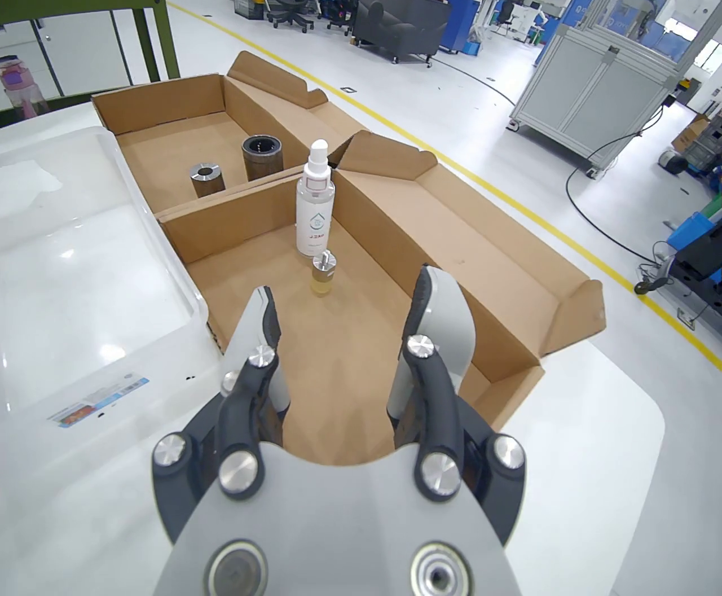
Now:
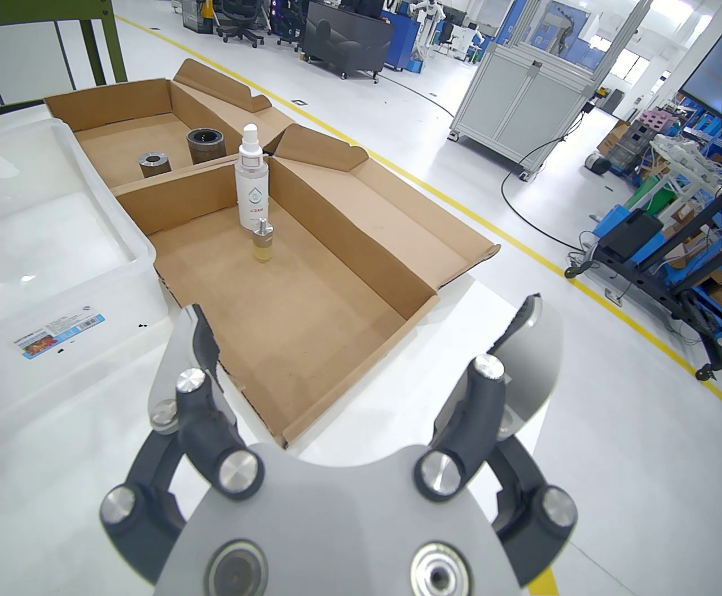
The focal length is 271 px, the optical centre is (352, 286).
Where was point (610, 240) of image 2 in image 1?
[689, 254]
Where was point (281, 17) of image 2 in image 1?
[332, 0]
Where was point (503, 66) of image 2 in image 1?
[574, 51]
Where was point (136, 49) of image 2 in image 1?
[188, 36]
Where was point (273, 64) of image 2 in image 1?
[323, 49]
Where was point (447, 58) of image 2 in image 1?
[505, 39]
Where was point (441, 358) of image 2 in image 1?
[527, 431]
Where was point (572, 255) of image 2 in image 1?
[643, 268]
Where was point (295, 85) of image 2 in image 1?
[345, 71]
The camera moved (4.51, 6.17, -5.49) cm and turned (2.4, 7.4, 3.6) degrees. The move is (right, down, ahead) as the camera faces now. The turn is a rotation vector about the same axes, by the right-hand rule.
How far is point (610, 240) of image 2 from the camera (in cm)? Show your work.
Same point in image 1: (689, 254)
Lens distortion: too large to triangulate
Depth ≈ 159.1 cm
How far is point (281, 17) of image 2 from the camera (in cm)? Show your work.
Same point in image 1: (332, 0)
Lens distortion: too large to triangulate
Depth ≈ 365.5 cm
